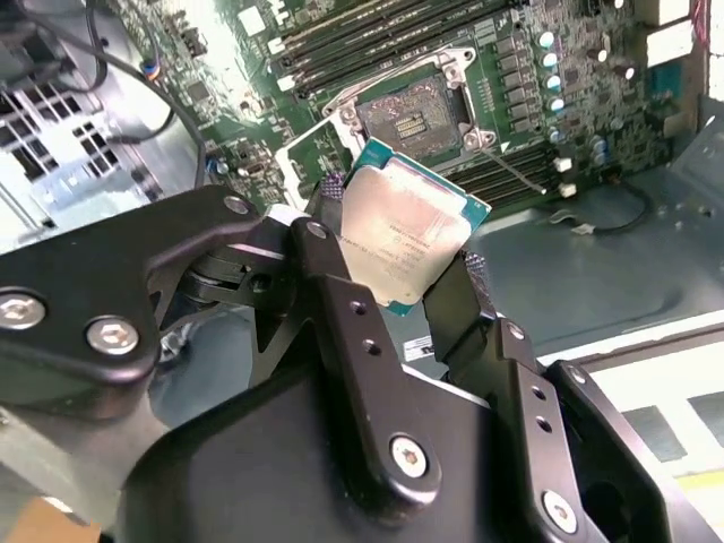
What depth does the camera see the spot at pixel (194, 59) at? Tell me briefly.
Roughly 282 mm.
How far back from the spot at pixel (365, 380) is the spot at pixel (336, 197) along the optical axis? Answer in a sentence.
The gap is 64 mm.
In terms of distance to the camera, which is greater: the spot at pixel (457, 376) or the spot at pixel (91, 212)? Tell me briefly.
The spot at pixel (91, 212), by depth.
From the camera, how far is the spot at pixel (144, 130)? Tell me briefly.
About 321 mm.
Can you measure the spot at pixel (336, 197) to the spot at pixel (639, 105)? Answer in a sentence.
I'd say 259 mm.
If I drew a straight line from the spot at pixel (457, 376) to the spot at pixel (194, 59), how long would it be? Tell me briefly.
Roughly 263 mm in a straight line.
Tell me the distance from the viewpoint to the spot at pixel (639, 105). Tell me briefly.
About 290 mm from the camera.
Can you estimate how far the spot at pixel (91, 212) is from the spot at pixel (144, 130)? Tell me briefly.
~96 mm
